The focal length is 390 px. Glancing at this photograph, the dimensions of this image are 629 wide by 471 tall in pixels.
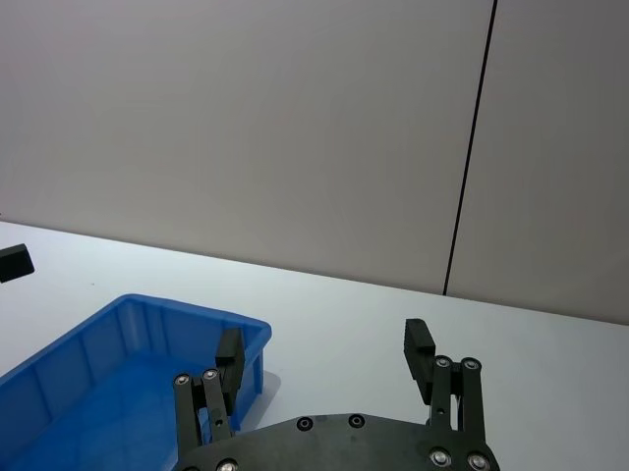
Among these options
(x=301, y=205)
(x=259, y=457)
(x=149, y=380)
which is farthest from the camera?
(x=301, y=205)

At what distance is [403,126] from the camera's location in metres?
0.510

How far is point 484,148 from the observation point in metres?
0.491

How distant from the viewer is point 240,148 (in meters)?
0.584

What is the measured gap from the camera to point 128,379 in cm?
38.3

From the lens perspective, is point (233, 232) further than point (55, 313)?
Yes

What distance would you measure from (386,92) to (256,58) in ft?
0.596

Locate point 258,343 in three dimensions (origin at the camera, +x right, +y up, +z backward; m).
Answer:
(-0.051, -0.096, -0.342)

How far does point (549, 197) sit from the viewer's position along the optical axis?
1.629 ft

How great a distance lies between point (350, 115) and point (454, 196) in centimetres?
18.1

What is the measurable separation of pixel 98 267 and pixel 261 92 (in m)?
0.365

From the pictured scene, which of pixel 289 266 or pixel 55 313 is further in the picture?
pixel 289 266

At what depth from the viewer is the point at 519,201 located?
0.507 meters

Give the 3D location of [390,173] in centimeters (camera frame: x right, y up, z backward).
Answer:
(10.4, 8.8, -54.0)

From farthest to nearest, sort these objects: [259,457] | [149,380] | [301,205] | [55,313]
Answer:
1. [301,205]
2. [55,313]
3. [149,380]
4. [259,457]

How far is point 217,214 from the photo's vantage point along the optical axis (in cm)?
63.4

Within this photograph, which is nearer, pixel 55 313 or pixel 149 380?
pixel 149 380

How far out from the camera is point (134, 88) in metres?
0.574

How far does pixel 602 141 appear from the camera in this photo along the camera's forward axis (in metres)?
0.456

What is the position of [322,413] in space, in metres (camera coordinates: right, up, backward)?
(0.006, -0.173, -0.372)

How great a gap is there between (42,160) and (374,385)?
25.83 inches

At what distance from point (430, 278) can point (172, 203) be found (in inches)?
17.15

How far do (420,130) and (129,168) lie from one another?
46.2 centimetres
